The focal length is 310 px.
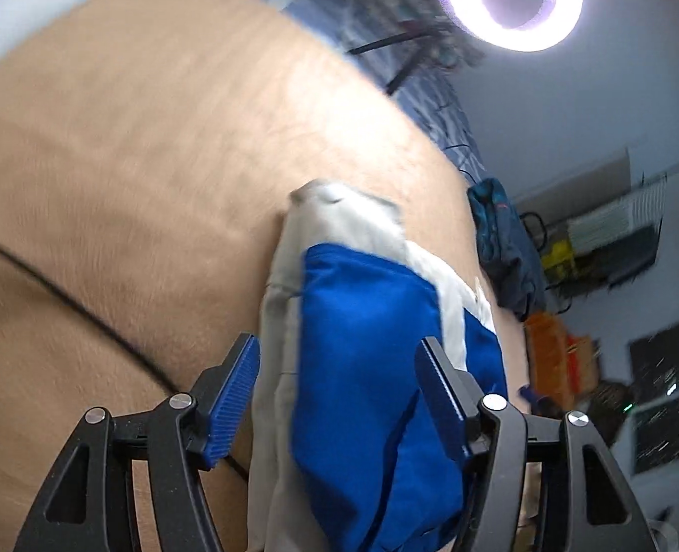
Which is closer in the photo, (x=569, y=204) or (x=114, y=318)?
(x=114, y=318)

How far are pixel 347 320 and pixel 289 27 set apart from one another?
434 millimetres

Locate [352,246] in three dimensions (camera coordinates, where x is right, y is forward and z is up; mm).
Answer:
(8, 196, 19)

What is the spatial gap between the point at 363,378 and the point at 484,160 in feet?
7.088

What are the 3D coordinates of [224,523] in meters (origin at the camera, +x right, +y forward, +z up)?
(-0.067, 0.132, -0.147)

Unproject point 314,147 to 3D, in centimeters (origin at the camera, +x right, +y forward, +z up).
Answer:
(-2.5, 29.8, 13.0)

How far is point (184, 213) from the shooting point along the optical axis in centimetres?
17.8

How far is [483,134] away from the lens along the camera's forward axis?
5.527 feet

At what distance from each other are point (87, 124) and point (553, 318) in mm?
2296

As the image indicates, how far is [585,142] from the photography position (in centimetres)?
152.2

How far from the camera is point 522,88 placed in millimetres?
1321

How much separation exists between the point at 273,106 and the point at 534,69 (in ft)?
5.735

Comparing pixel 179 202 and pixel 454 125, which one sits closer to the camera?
pixel 179 202

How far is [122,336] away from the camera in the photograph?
0.434ft

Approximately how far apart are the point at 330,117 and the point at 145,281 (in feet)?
0.933

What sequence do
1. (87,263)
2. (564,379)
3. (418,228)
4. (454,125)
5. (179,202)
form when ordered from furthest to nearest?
(564,379), (454,125), (418,228), (179,202), (87,263)

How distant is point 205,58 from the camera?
0.221 m

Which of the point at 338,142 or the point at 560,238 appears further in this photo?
the point at 560,238

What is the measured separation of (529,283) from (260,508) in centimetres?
65.1

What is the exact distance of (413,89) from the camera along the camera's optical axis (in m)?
0.734

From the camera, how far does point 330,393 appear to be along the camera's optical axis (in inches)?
5.41

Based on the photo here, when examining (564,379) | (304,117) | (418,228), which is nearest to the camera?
(304,117)

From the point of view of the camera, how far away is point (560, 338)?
5.417 feet
